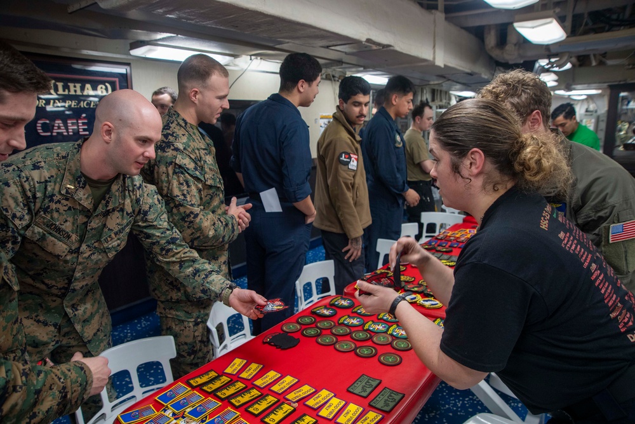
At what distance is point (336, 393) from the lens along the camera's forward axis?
1.37 meters

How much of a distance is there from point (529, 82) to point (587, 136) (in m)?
4.17

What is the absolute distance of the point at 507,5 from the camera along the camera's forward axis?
119 inches

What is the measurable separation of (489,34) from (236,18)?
4569mm

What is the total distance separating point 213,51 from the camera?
366cm

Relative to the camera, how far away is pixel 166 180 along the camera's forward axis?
6.70ft

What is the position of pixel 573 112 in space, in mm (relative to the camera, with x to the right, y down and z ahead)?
(3051, -1187, 4918)

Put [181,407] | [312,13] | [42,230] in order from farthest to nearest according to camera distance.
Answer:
[312,13] → [42,230] → [181,407]

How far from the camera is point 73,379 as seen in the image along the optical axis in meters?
1.24

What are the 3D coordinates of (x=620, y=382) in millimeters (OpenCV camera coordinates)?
(817, 460, 1113)

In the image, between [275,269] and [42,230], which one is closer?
[42,230]

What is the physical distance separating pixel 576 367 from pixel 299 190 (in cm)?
185

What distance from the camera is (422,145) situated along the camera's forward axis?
480cm

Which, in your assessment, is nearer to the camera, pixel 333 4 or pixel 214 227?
pixel 214 227

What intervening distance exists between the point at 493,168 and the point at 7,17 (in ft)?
8.87

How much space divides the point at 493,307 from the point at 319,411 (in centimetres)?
62

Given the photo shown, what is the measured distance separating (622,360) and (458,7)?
16.7ft

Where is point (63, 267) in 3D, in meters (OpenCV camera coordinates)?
(-0.99, 0.22, 1.61)

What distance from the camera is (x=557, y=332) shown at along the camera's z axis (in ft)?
3.57

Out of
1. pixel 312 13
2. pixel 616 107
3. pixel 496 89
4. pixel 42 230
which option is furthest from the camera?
pixel 616 107

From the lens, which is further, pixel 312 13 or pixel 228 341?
pixel 312 13

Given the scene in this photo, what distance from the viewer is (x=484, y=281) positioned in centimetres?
103

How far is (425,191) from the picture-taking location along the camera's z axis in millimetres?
4891
